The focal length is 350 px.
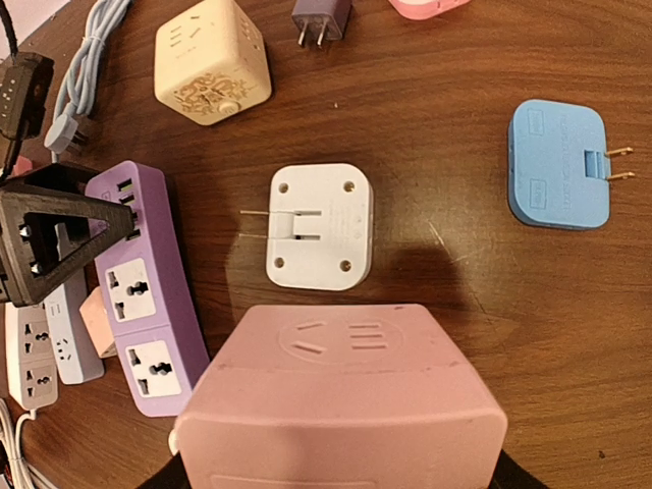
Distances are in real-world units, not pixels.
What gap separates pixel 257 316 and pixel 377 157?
0.122m

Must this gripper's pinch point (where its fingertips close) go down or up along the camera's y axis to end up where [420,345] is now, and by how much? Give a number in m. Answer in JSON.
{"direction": "up", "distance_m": 0.031}

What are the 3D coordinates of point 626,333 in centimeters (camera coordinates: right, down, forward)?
(16.3, 5.1, 13.8)

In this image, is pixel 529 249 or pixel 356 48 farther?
pixel 356 48

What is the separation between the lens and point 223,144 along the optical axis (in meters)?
0.216

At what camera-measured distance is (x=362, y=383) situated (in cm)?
6.1

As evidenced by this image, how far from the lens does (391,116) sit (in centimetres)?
18.5

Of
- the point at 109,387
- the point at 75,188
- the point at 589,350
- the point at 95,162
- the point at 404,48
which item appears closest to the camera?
the point at 589,350

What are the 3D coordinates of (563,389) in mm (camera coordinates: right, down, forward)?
(127, 80, 147)

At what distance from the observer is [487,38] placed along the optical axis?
0.560ft

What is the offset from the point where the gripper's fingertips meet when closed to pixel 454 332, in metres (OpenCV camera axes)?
(0.063, -0.008, 0.076)

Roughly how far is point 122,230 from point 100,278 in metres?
0.050

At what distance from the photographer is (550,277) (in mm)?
155

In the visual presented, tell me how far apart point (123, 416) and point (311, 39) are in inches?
12.85

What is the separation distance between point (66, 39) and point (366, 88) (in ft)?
1.436

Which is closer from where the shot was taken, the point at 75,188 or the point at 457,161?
the point at 457,161

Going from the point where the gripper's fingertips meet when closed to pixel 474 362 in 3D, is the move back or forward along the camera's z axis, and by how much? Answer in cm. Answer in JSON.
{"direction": "forward", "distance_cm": 7.1}

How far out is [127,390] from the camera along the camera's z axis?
230 millimetres

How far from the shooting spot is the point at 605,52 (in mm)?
147

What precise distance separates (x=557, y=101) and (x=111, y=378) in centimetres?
38.0

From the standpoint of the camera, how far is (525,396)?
15.3 centimetres

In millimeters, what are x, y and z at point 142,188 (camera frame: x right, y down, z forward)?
(-116, -33, 189)

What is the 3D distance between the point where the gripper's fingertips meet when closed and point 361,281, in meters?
0.091

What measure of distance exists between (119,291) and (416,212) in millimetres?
185

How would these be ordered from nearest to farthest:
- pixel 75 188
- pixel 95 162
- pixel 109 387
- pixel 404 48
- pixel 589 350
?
pixel 589 350 → pixel 404 48 → pixel 75 188 → pixel 109 387 → pixel 95 162

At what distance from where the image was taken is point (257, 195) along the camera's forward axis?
20.5cm

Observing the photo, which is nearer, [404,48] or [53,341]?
[404,48]
